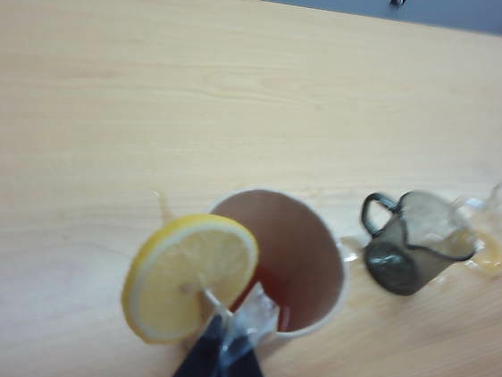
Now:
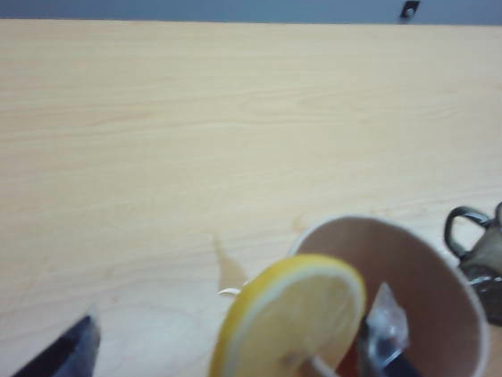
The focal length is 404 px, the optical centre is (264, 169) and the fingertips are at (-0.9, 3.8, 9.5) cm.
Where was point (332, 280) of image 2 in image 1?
[228, 235]
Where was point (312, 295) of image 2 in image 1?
[208, 243]
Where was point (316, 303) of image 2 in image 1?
[212, 250]
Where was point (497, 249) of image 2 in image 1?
[397, 231]
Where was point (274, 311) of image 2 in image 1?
[175, 252]
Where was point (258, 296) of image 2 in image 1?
[163, 239]
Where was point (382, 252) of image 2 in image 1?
[286, 221]
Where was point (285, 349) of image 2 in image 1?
[182, 280]
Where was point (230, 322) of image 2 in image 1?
[140, 256]
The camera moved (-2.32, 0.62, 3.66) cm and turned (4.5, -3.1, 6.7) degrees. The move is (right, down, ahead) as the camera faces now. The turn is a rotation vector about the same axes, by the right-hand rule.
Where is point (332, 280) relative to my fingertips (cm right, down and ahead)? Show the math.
Same point in image 1: (228, 235)
Lens distortion: small
Corrected for the turn = (228, 235) rotated by (-4.5, 3.1, -6.7) degrees = (259, 270)
Parallax in x = 259 − 332 = -73 px
Pixels from centre = 259 − 264 = -5 px
Depth = (focal length × move right − pixels from centre × move ahead) / parallax = (404 × (-2.32) − (-5) × 3.66) / (-73) = (-937.28 − (-18.3)) / (-73) = -918.98 / (-73) = 12.6 cm
Right of the camera = (x − centre x) × depth / focal length = (332 − 264) × 12.6 / 404 = 2.1 cm
Down from the camera = (y − centre y) × depth / focal length = (280 − 169) × 12.6 / 404 = 3.5 cm
Offset = (right, down, depth) − fingertips = (2.1, 3.5, 12.6) − (-0.9, 3.8, 9.5) = (3.0, -0.3, 3.1) cm
Would the fingertips close on that exact spot? no
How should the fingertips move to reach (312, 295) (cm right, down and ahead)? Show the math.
Same point in image 1: (208, 243)
Lens distortion: small
Corrected for the turn = (208, 243) rotated by (-4.5, 3.1, -6.7) degrees = (240, 281)
Parallax in x = 240 − 312 = -72 px
Pixels from centre = 240 − 264 = -24 px
Depth = (focal length × move right − pixels from centre × move ahead) / parallax = (404 × (-2.32) − (-24) × 3.66) / (-72) = (-937.28 − (-87.84)) / (-72) = -849.44 / (-72) = 11.8 cm
Right of the camera = (x − centre x) × depth / focal length = (312 − 264) × 11.8 / 404 = 1.4 cm
Down from the camera = (y − centre y) × depth / focal length = (295 − 169) × 11.8 / 404 = 3.7 cm
Offset = (right, down, depth) − fingertips = (1.4, 3.7, 11.8) − (-0.9, 3.8, 9.5) = (2.3, -0.1, 2.3) cm
Would the fingertips close on that exact spot? no
